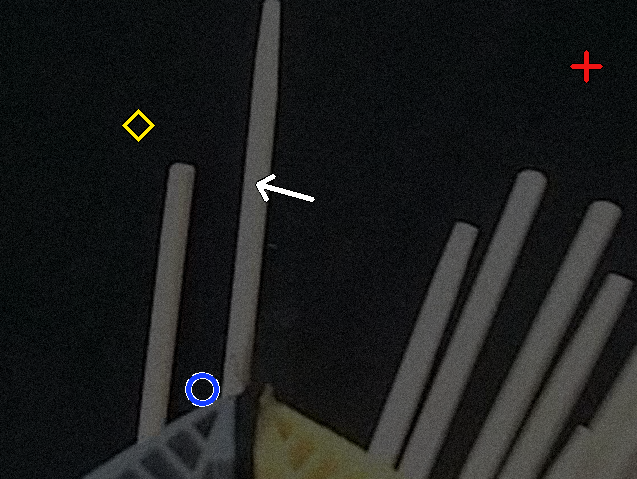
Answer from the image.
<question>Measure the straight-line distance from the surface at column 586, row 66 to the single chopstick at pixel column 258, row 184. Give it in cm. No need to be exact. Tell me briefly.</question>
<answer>I get 8 cm.</answer>
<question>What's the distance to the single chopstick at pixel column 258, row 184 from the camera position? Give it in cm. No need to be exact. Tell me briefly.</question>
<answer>22 cm, roughly.</answer>
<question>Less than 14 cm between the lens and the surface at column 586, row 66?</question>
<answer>Nope.</answer>
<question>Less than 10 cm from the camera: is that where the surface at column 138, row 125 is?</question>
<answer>Nope.</answer>
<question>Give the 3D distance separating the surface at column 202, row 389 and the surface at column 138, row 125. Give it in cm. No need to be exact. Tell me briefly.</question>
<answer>Just about 6 cm.</answer>
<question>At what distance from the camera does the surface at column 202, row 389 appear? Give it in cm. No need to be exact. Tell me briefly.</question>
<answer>Estimated at 22 cm.</answer>
